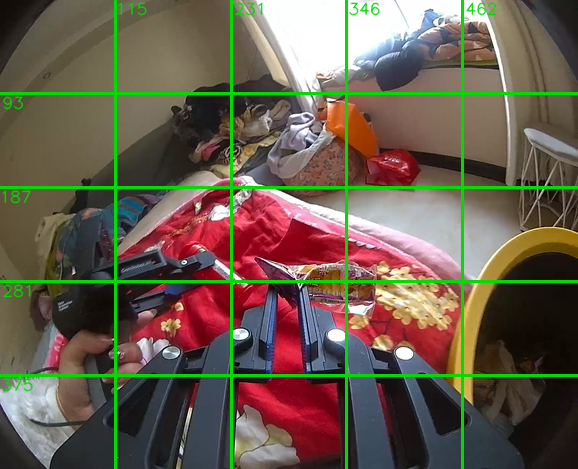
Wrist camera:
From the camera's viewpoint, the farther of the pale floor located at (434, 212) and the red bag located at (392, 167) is the red bag.
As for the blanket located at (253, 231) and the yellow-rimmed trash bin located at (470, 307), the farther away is the blanket.
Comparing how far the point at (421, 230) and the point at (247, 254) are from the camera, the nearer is the point at (247, 254).
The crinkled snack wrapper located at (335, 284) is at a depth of 5.2 inches.
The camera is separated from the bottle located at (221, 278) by 9.3 inches.
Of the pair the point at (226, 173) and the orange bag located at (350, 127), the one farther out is the point at (226, 173).
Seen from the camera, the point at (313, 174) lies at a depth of 53.6 inches.
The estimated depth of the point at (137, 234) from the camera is 42.9 inches.
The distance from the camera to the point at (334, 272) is 5.3 inches.
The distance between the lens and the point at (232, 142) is 62.2 inches.
